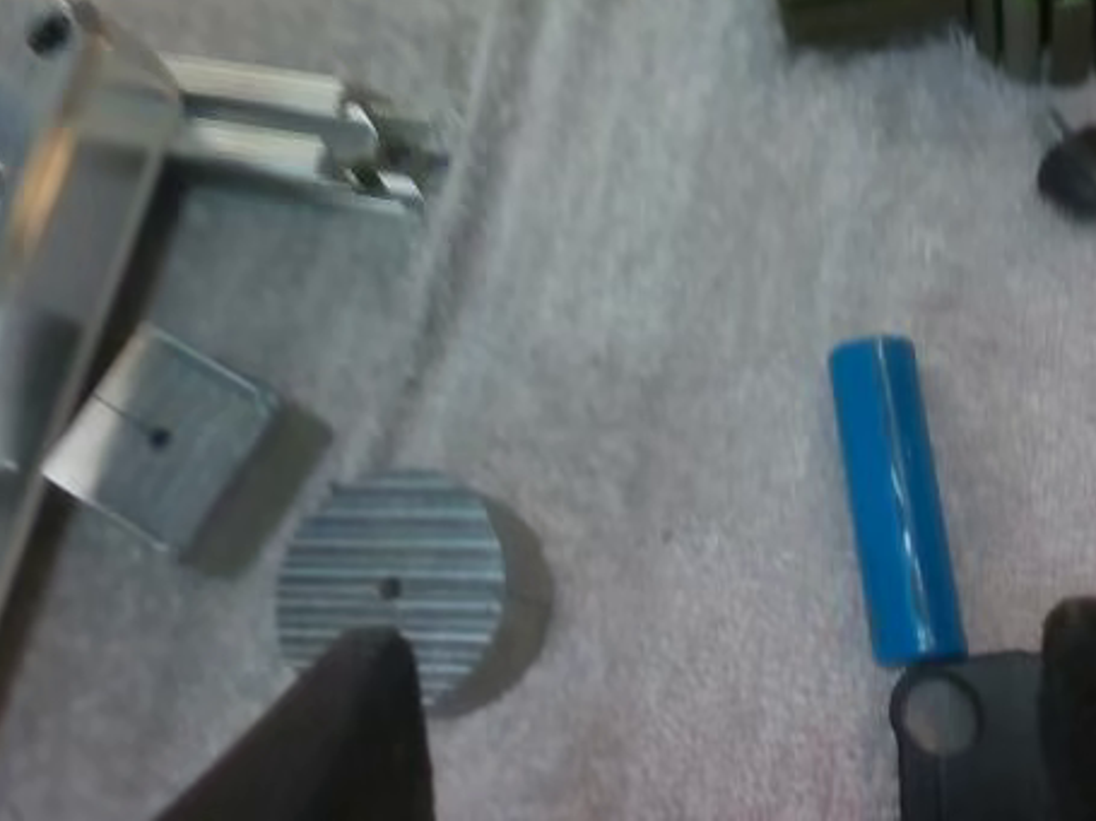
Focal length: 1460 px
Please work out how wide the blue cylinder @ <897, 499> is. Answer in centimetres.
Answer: 1.8 centimetres
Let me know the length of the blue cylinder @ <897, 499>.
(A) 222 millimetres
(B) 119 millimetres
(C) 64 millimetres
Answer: (C) 64 millimetres
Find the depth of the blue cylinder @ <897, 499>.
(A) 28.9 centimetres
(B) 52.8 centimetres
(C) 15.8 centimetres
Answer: (A) 28.9 centimetres
